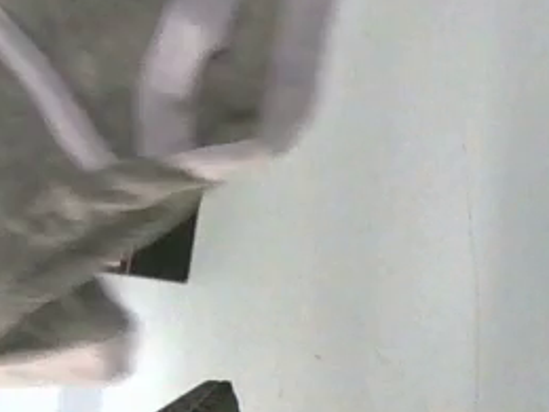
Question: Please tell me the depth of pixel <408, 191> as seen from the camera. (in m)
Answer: Pixel <408, 191> sits 0.477m from the camera.

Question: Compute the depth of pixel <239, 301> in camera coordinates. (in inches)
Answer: The camera sees pixel <239, 301> at a depth of 22.9in.

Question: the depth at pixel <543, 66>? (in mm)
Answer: From where the picture was taken, pixel <543, 66> is about 419mm away.

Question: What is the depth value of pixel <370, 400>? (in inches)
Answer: The estimated depth of pixel <370, 400> from the camera is 18.6in.

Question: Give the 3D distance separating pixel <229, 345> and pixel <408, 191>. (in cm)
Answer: The direct distance between pixel <229, 345> and pixel <408, 191> works out to 17.5cm.

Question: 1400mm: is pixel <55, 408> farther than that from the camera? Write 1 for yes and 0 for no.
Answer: 0

